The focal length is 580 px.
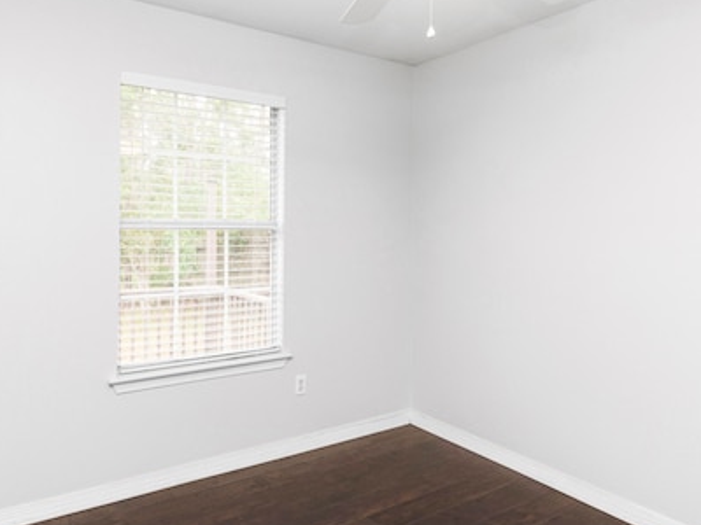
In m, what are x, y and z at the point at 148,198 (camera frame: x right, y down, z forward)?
(-1.08, -0.34, 3.05)

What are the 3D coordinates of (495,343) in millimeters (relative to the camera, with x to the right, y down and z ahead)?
(862, 480, 3548)

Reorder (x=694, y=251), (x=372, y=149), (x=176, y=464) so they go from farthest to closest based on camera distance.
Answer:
(x=372, y=149)
(x=176, y=464)
(x=694, y=251)

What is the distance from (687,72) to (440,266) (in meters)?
1.84

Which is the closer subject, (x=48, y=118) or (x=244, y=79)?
(x=48, y=118)

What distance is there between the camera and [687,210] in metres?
2.61

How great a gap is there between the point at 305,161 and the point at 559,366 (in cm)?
187

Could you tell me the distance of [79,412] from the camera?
2865 millimetres

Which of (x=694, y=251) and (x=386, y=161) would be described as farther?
(x=386, y=161)

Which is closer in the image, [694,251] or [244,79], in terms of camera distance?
[694,251]

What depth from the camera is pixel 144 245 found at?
306 centimetres

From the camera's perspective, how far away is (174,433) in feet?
10.4

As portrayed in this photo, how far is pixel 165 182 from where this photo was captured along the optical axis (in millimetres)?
3098

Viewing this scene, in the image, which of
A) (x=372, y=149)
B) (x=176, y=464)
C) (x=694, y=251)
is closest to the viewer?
(x=694, y=251)

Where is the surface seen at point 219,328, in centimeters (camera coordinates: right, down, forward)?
(-75, 37, 335)

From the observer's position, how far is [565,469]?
10.5 ft

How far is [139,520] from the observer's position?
279cm

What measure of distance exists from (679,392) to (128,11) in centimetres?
321

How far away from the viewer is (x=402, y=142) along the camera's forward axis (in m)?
4.06

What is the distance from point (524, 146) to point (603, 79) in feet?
1.85

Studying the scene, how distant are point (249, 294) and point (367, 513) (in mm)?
1342

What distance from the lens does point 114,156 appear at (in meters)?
2.88

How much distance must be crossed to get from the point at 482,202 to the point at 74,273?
2.33 m
